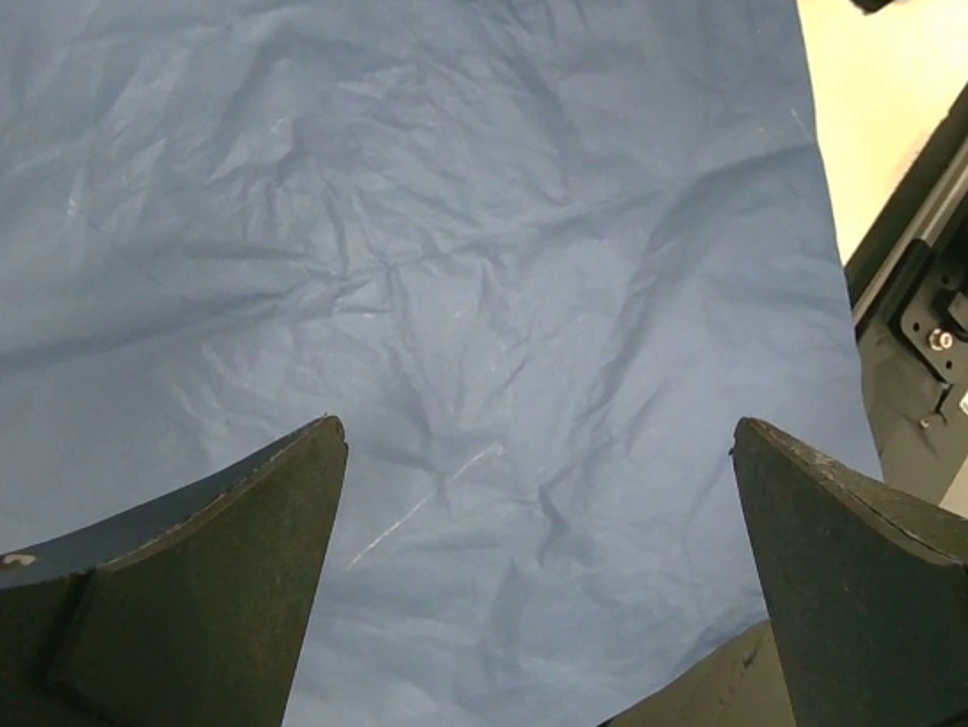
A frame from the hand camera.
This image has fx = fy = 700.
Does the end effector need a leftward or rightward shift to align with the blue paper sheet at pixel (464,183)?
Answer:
I'm going with left.
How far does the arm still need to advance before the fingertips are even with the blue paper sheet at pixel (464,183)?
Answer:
19.9 cm from the fingertips.
